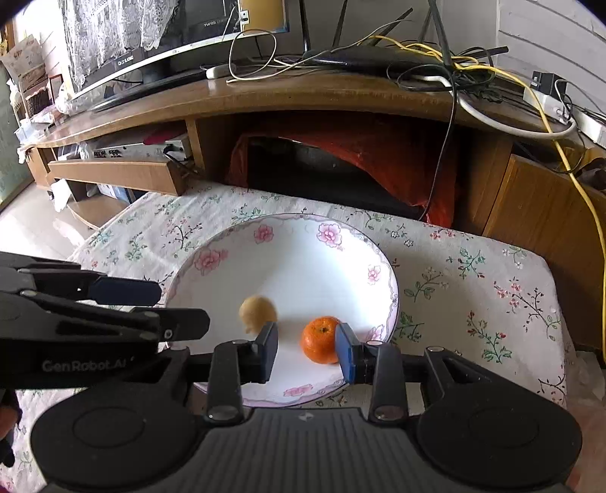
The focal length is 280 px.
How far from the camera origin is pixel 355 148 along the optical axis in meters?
0.344

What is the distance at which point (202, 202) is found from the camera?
0.367m

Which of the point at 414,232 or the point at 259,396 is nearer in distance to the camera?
the point at 259,396

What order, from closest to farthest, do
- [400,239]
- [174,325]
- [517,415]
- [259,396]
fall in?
[517,415] < [174,325] < [259,396] < [400,239]

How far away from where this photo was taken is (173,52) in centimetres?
44.4

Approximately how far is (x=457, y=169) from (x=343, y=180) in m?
0.199

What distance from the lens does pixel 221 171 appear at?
0.419 m

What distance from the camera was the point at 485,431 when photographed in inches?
1.70

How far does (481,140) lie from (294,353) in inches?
14.97

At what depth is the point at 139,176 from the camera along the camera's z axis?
1.284 ft

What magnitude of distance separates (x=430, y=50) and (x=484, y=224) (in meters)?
0.305

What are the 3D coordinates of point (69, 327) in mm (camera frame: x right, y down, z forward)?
(-81, 22, 70)

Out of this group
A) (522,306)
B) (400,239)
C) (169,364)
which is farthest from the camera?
(400,239)

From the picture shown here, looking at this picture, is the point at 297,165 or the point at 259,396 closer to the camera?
the point at 259,396

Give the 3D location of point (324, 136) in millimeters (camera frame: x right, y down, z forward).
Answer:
(27, -176, 363)

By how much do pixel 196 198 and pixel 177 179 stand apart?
43 mm

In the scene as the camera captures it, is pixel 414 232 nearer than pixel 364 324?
No

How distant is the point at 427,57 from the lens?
32.9 centimetres

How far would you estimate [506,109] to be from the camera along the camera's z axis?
0.757 feet

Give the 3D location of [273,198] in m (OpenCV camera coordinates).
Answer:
(-0.041, -0.082, 0.353)

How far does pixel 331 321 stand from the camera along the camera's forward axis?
186mm

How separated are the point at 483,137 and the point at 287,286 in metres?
0.340

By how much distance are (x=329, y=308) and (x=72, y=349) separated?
186 millimetres
